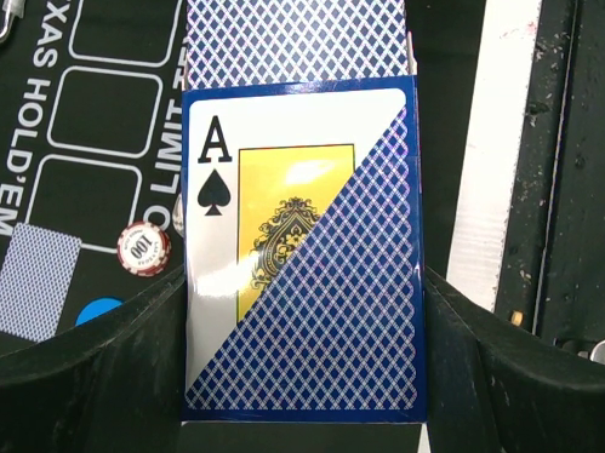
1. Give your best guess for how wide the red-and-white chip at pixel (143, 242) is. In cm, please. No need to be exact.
4 centimeters
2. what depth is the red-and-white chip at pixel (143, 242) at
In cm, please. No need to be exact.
36 centimeters
